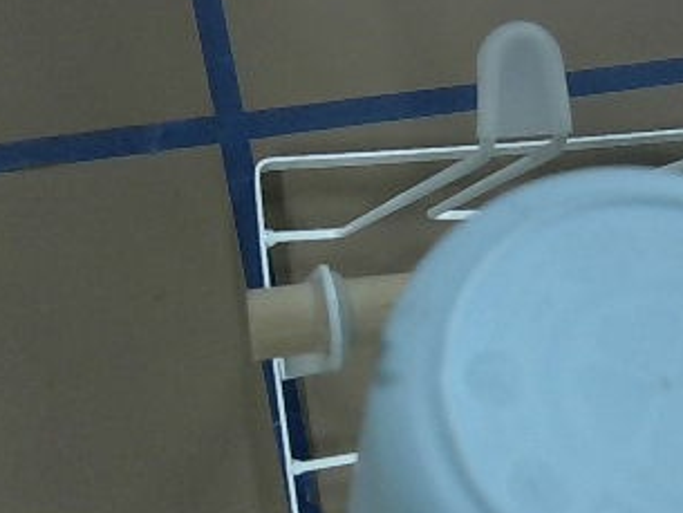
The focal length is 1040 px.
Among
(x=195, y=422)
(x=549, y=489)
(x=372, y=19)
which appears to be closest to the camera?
(x=549, y=489)

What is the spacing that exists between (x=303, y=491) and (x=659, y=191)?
0.264m

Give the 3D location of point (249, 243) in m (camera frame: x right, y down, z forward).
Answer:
(-0.031, -0.005, 0.371)

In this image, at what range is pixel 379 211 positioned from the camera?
37.6 cm

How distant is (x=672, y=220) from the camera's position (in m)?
0.113

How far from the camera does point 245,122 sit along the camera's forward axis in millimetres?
376

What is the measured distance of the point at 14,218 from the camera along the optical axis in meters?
0.364

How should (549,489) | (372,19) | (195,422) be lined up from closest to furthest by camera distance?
(549,489) < (195,422) < (372,19)

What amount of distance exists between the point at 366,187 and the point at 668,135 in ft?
0.390

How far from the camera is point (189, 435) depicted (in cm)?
36.0

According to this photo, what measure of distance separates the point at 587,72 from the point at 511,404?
309mm

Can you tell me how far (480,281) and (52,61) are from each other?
0.962ft

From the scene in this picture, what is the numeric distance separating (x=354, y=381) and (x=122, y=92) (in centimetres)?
12.7

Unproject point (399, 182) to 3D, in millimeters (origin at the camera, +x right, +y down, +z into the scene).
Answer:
(21, -27, 378)

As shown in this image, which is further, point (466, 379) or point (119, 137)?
point (119, 137)

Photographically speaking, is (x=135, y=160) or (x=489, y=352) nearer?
(x=489, y=352)

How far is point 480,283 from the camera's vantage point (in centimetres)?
11.0

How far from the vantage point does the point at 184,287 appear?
0.367 metres

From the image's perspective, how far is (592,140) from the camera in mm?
385

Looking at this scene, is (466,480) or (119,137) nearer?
(466,480)

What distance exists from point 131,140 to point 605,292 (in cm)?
28.3

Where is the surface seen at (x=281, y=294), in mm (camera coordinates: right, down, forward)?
(-11, 7, 202)

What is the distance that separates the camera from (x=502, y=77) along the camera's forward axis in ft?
0.739
